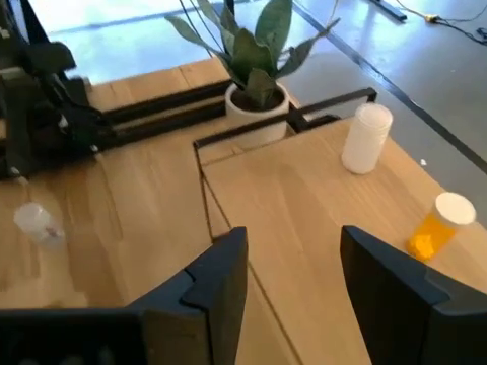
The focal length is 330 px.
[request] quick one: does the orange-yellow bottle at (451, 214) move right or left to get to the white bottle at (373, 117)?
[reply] Left.
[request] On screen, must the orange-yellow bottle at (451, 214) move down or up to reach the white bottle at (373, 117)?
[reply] Up.
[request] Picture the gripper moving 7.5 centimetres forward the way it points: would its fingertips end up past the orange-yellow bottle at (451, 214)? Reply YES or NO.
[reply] NO.
